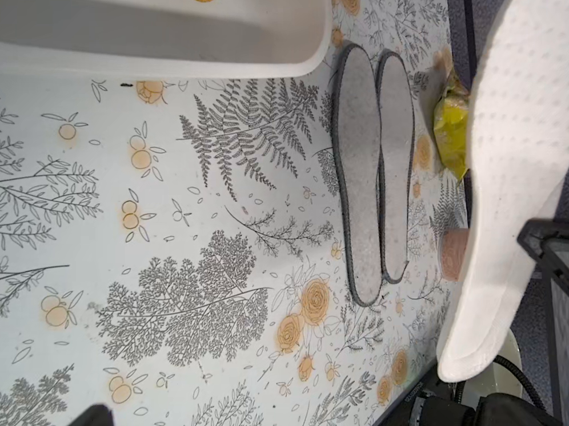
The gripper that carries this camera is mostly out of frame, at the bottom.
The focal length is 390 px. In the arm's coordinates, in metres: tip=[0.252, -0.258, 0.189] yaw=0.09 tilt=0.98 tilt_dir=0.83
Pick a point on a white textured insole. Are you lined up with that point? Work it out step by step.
White textured insole: at (519, 146)
Where the gripper would land if lowered straight down: (64, 328)
Offset right in the picture ≈ 0.135 m
Offset up in the picture ≈ 0.086 m
Picture right, in the arm's axes = (cos(yaw), sin(yaw)) = (cos(0.09), sin(0.09)) = (0.996, 0.090)
Picture up, in the arm's axes = (-sin(yaw), cos(yaw)) = (-0.090, 0.996)
Move = offset right × picture right + offset up × picture up = 0.135 × (0.996, 0.090) + 0.086 × (-0.090, 0.996) = (0.127, 0.098) m
Goal = tip + move = (0.252, -0.258) + (0.127, 0.098) = (0.379, -0.160) m
Length of the move = √(0.127² + 0.098²) = 0.160 m
Lined up (within 0.02 m)? 0.160 ≥ 0.02, so no
